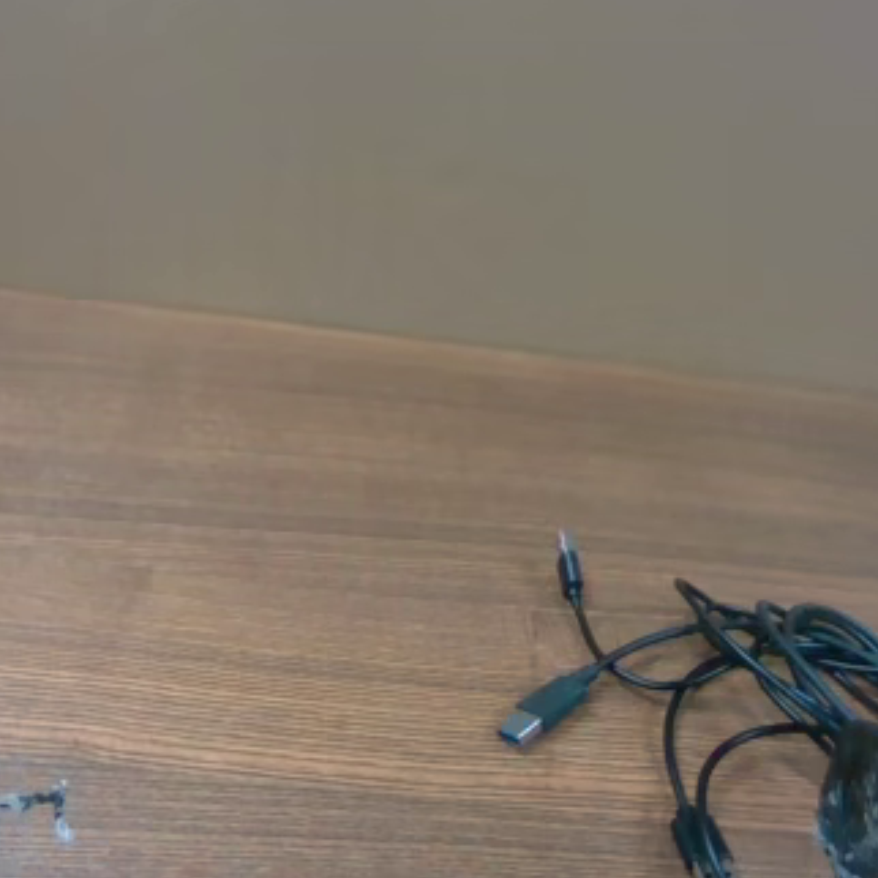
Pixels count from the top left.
Work out how far the gripper fingertips are from the small plug at column 557, row 699. In m, please. Answer in JSON.
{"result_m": 0.251}
